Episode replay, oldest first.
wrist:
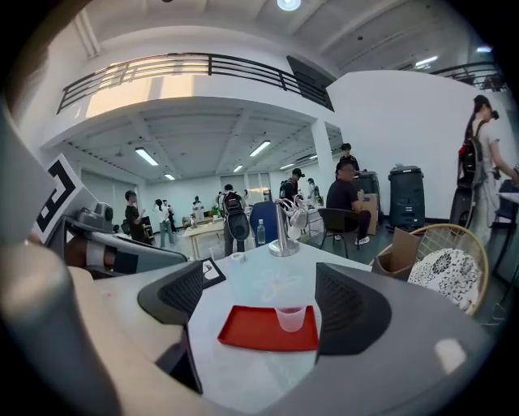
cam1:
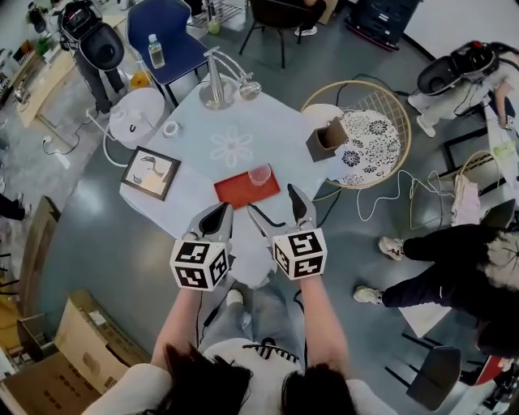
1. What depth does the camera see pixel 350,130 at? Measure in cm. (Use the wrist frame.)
213 centimetres
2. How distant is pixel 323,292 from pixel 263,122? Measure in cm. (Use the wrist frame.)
311 centimetres
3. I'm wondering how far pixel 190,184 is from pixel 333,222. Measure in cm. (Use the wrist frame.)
552 centimetres
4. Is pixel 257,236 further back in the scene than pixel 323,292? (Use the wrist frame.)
yes
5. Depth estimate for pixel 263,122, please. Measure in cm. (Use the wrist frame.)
248 centimetres
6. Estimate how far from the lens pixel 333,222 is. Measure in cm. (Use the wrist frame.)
122 centimetres
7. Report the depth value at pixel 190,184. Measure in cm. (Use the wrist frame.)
503 centimetres
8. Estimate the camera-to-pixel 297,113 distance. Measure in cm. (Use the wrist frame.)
188 centimetres
